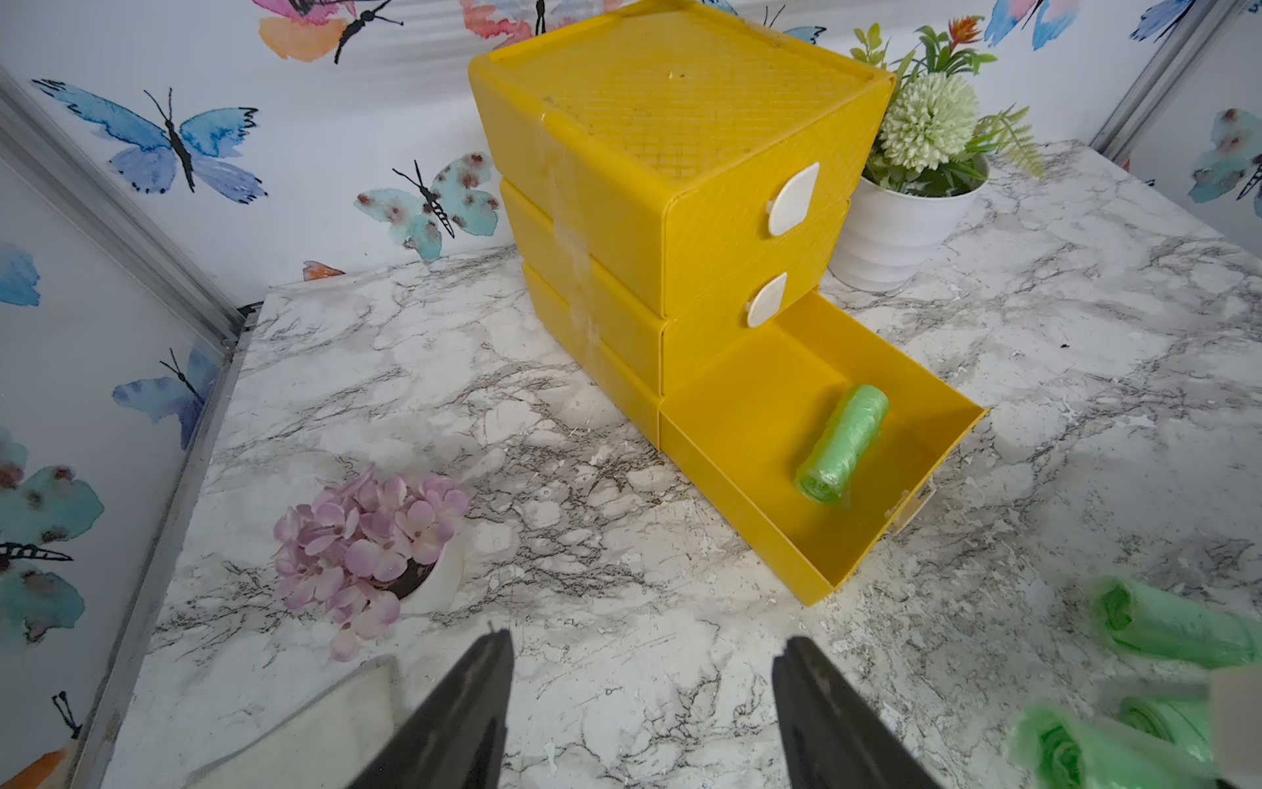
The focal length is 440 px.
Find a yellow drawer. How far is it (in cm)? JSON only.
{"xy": [659, 113], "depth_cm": 24.7}
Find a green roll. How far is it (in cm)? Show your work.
Pixel: (861, 412)
Edges: (812, 498), (873, 387)
Apparent size = sqrt((873 - 812)^2 + (498 - 387)^2) = 127 px
True size: about 9.9 cm
Distance from the camera = focal length * true size / apparent size = 440 * 9.9 / 127 = 34.3 cm
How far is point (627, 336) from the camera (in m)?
0.304
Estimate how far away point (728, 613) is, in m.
0.315
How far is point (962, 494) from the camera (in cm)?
35.7
